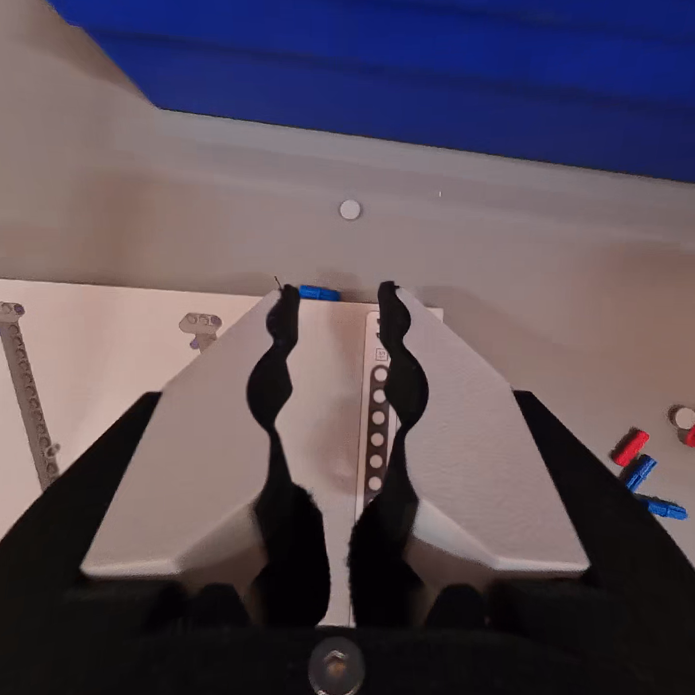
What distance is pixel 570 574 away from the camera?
0.208 feet

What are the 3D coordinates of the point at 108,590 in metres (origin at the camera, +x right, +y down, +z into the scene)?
(-0.032, 0.032, 0.061)

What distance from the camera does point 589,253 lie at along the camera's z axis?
0.183 meters

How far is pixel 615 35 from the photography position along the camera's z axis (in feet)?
0.363

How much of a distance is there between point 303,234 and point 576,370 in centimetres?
11.9

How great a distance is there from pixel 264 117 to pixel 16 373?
5.47 inches

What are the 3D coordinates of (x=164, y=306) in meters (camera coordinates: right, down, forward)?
(-0.071, -0.016, 0.179)

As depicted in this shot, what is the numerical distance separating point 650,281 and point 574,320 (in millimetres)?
34

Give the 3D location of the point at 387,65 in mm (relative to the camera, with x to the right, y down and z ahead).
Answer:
(12, -83, 136)

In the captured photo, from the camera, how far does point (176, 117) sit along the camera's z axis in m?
0.190

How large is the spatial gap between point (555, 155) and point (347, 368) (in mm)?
114

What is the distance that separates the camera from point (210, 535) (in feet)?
0.219

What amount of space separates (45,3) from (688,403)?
0.309 m

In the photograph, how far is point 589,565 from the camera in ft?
0.211

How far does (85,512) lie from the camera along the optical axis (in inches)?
2.76

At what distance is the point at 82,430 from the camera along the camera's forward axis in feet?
0.574

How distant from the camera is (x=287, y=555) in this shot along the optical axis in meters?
0.170
